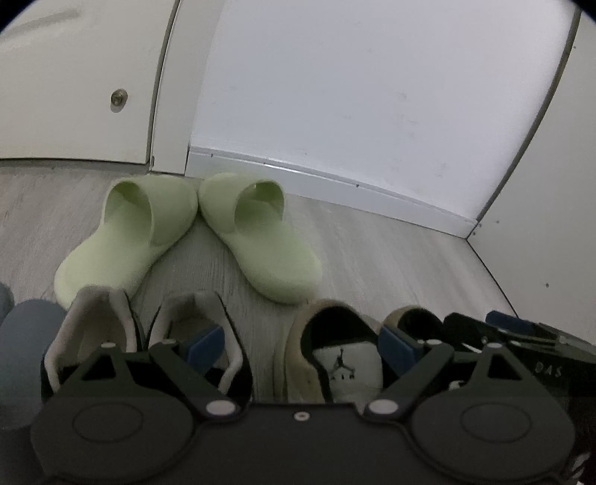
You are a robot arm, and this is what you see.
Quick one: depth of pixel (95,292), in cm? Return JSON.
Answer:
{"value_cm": 18.3}
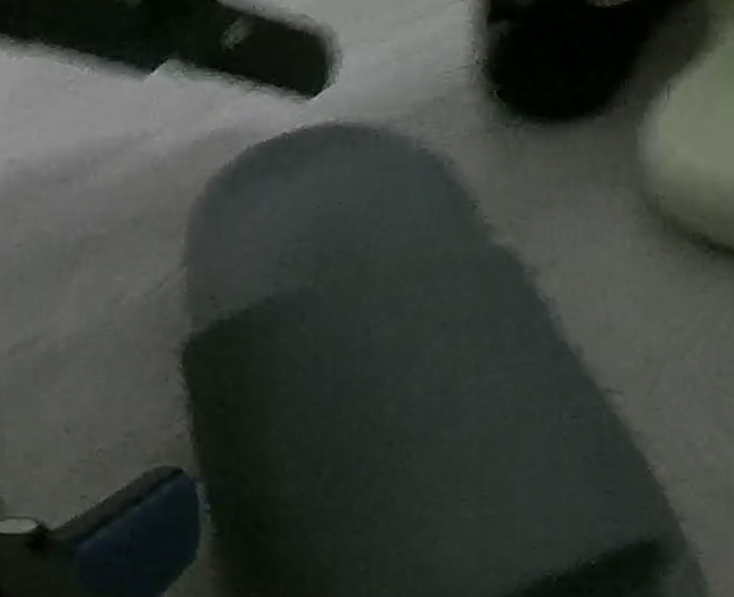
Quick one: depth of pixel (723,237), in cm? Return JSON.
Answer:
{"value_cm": 26.9}
